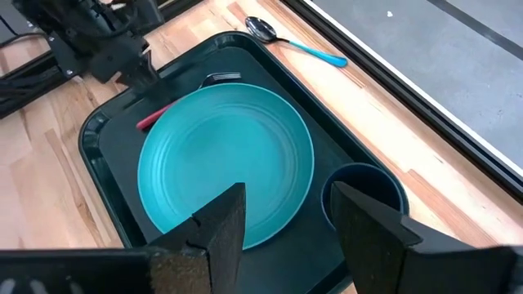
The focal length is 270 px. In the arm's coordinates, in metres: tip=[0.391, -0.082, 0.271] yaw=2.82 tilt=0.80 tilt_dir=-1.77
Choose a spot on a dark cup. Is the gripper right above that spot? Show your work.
Dark cup: pixel (362, 175)
Spot straight below the gripper: (298, 246)
Gap right in the image ≈ 0.079 m
Gap up in the image ≈ 0.071 m
Image right, in the arm's axes = (cos(yaw), sin(yaw)) = (cos(2.82), sin(2.82)) = (-0.949, 0.316)
Image up, in the arm's axes = (-sin(yaw), cos(yaw)) = (-0.316, -0.949)
Move = gap right × image right + gap up × image up = 0.079 × (-0.949, 0.316) + 0.071 × (-0.316, -0.949) = (-0.097, -0.042) m
Goal = tip + move = (0.391, -0.082) + (-0.097, -0.042) = (0.294, -0.124) m
Length of the move = √((-0.097)² + (-0.042)²) = 0.106 m
Lined up (within 0.02 m)? 0.106 ≥ 0.02, so no
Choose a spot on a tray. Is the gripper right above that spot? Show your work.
Tray: pixel (295, 265)
Spot straight below the gripper: (298, 246)
Gap right in the image ≈ -0.005 m
Gap up in the image ≈ -0.024 m
Image right, in the arm's axes = (cos(yaw), sin(yaw)) = (cos(2.82), sin(2.82)) = (-0.949, 0.316)
Image up, in the arm's axes = (-sin(yaw), cos(yaw)) = (-0.316, -0.949)
Move = gap right × image right + gap up × image up = -0.005 × (-0.949, 0.316) + (-0.024) × (-0.316, -0.949) = (0.012, 0.021) m
Goal = tip + move = (0.391, -0.082) + (0.012, 0.021) = (0.403, -0.061) m
Length of the move = √(0.012² + 0.021²) = 0.024 m
Lined up (within 0.02 m)? 0.024 ≥ 0.02, so no
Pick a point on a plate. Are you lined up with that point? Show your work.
Plate: pixel (230, 135)
Spot straight below the gripper: (298, 246)
Gap right in the image ≈ -0.099 m
Gap up in the image ≈ 0.165 m
Image right, in the arm's axes = (cos(yaw), sin(yaw)) = (cos(2.82), sin(2.82)) = (-0.949, 0.316)
Image up, in the arm's axes = (-sin(yaw), cos(yaw)) = (-0.316, -0.949)
Move = gap right × image right + gap up × image up = -0.099 × (-0.949, 0.316) + 0.165 × (-0.316, -0.949) = (0.042, -0.188) m
Goal = tip + move = (0.391, -0.082) + (0.042, -0.188) = (0.433, -0.270) m
Length of the move = √(0.042² + (-0.188)²) = 0.193 m
Lined up (within 0.02 m)? 0.193 ≥ 0.02, so no
